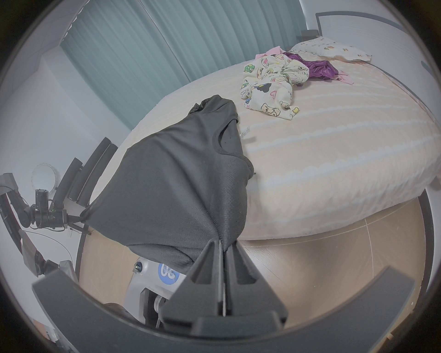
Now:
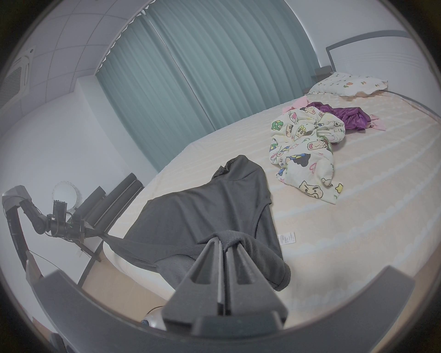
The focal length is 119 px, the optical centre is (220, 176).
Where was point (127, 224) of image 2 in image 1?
[109, 176]
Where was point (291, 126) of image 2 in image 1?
[261, 69]
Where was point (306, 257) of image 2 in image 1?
[265, 150]
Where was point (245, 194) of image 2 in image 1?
[216, 118]
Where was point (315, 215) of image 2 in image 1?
[273, 126]
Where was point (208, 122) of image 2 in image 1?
[184, 74]
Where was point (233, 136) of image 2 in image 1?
[209, 83]
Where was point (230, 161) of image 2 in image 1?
[205, 100]
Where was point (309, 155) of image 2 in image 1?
[270, 84]
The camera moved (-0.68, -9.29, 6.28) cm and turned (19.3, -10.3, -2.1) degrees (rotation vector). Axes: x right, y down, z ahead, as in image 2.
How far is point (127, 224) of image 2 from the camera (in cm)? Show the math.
In image 1: (109, 176)
Lens distortion: too large to triangulate
Depth ≈ 50.6 cm
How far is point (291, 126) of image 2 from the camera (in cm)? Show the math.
In image 1: (261, 69)
Lens distortion: too large to triangulate
Depth ≈ 35.0 cm
